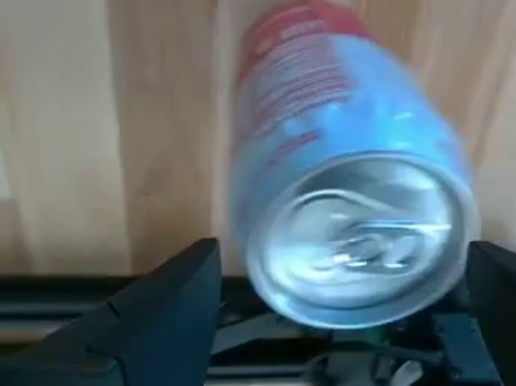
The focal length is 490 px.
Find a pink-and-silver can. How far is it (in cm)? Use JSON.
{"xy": [346, 168], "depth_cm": 11.2}
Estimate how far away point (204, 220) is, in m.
0.26
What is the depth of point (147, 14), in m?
0.20
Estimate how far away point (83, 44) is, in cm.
20.3
